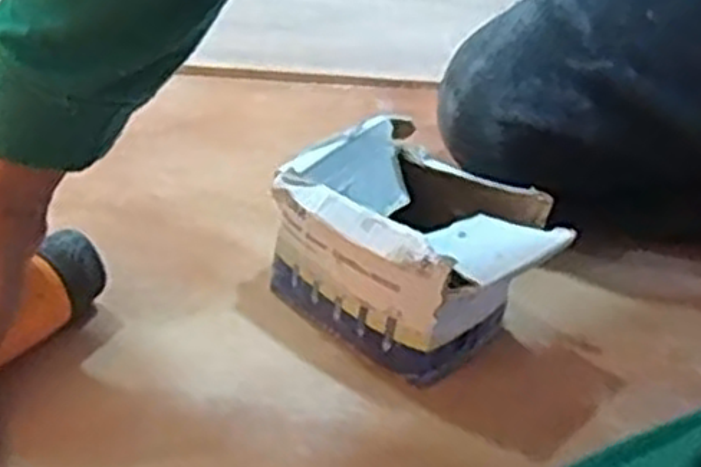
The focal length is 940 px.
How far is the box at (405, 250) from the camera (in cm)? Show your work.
Edge pixels: (277, 168), (504, 315)
Physical size ≈ 16.5 cm
Size in pixels = sqrt((504 - 277)^2 + (315 - 168)^2) = 270 px
Distance = focal length * physical size / size in pixels = 940 * 16.5 / 270 = 57.4 cm
